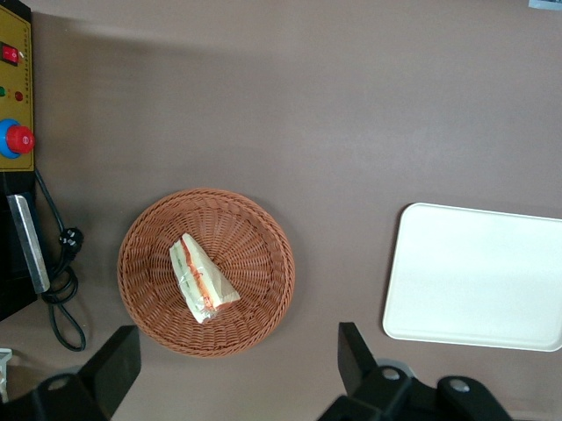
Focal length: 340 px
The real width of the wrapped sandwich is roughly 6.5 cm.
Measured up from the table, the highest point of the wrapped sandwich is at 12.7 cm.
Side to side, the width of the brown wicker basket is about 29.2 cm.
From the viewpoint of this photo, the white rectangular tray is 64.6 cm away.
